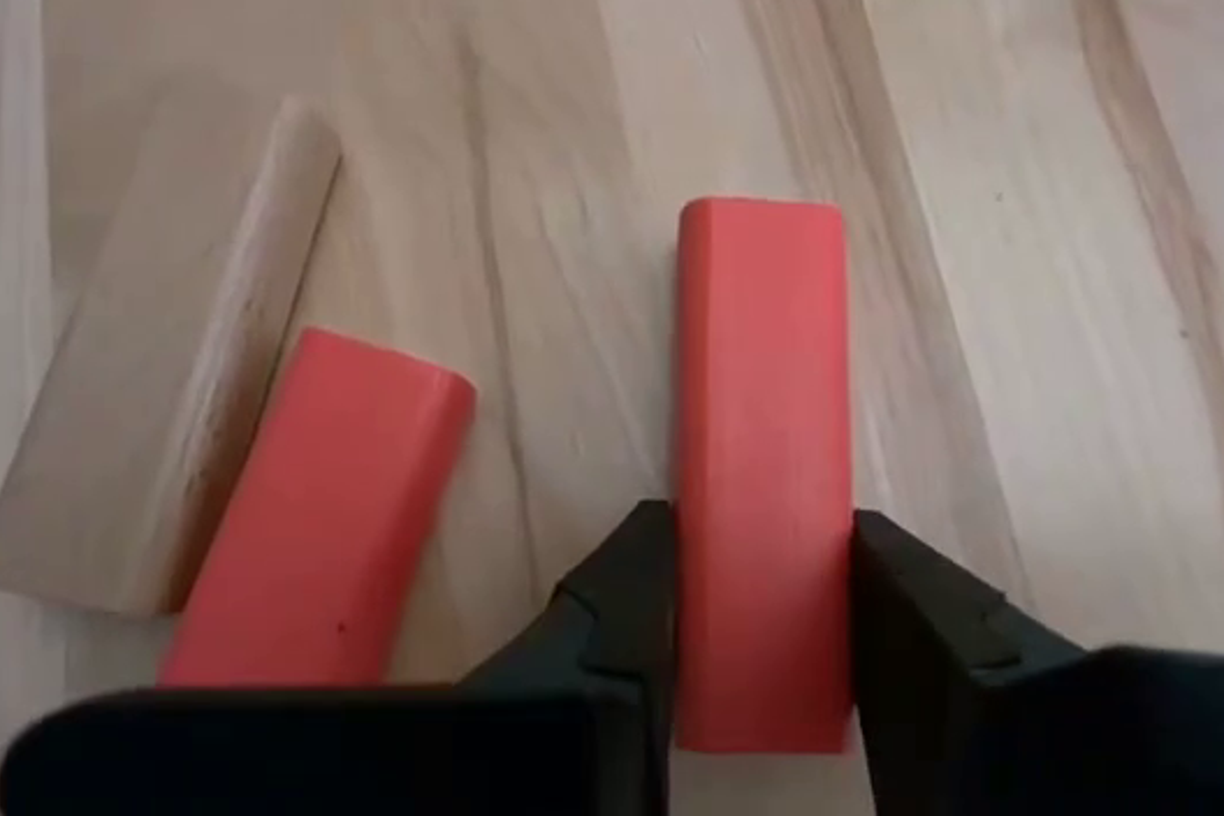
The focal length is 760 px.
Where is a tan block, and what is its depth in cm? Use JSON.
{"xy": [154, 362], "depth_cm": 9.7}
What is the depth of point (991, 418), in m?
0.113
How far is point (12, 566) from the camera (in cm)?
9.2
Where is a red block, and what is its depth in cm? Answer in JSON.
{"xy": [761, 423], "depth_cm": 9.2}
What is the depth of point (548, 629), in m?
0.068
